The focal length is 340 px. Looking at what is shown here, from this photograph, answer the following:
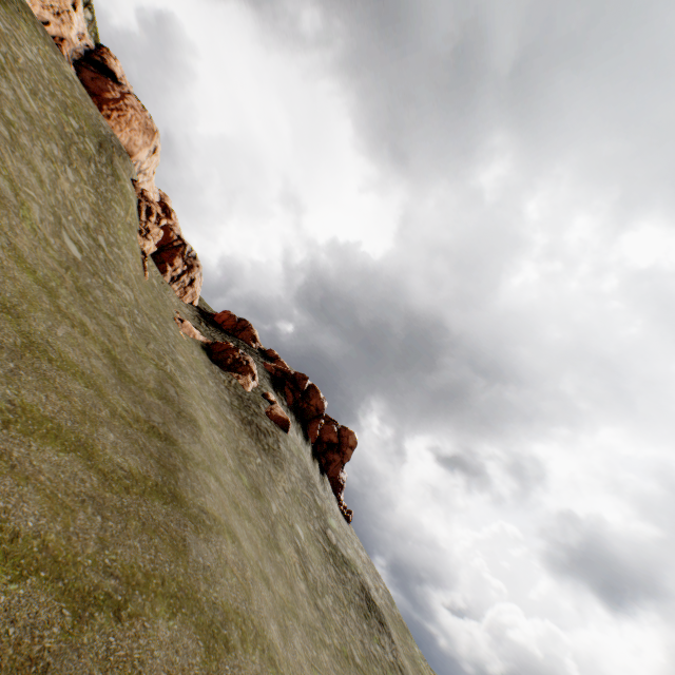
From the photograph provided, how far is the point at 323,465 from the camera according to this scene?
46594 mm

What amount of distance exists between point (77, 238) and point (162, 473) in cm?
1392

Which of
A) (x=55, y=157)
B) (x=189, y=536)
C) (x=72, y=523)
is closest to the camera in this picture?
(x=72, y=523)

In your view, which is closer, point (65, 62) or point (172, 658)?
point (172, 658)

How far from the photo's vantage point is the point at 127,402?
1198 cm

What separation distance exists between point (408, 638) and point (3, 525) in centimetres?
4072

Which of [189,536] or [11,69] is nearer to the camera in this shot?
[189,536]

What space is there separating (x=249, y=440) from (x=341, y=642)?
12.7 m

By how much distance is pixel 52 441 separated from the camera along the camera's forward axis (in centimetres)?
754

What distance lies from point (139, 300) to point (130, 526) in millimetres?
18207

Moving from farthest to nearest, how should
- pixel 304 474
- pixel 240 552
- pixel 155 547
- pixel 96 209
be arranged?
pixel 304 474
pixel 96 209
pixel 240 552
pixel 155 547

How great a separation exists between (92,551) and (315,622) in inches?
558

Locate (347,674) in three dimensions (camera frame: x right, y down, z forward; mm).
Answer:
(476, 16006, 16031)

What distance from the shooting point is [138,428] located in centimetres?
1130

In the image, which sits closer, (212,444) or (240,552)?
(240,552)

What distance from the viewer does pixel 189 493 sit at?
10.8 meters

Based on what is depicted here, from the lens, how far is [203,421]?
17.8 m

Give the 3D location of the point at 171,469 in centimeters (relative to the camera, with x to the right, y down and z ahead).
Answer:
(-543, 433, 1103)

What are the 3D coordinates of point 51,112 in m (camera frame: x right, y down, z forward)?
(-17.15, -13.49, 20.22)

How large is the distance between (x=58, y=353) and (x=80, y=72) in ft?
131

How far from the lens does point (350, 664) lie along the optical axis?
16.9 meters

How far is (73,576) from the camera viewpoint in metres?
5.79

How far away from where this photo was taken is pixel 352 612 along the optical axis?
21.5m
